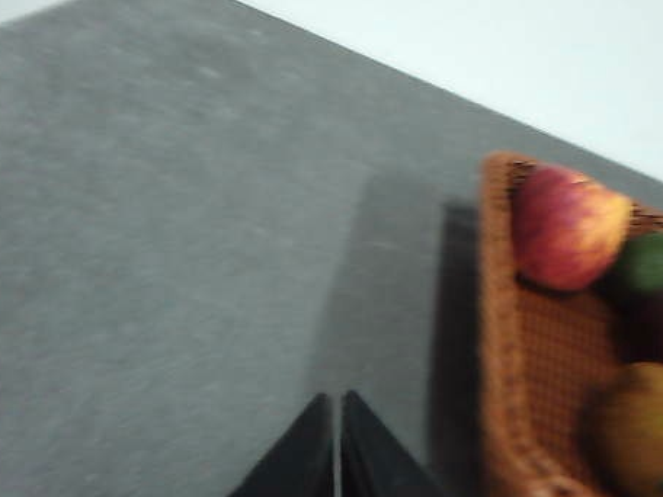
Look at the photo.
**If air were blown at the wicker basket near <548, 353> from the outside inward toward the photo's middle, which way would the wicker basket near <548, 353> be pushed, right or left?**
Left.

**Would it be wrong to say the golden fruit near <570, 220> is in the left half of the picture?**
Yes.

